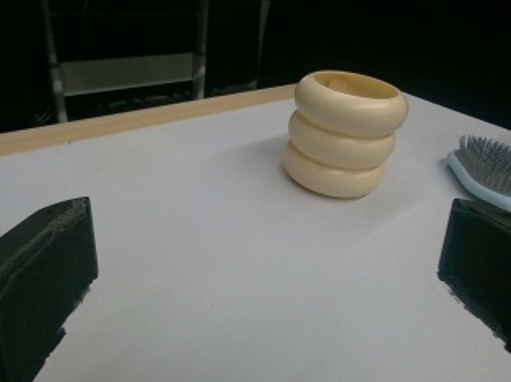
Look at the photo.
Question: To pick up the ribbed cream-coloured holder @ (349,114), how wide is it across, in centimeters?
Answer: It measures about 9.4 cm.

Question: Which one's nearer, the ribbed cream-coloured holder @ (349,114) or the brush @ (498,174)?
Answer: The ribbed cream-coloured holder.

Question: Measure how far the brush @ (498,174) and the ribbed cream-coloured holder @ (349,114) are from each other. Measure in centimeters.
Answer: Somewhere around 20.8 cm.

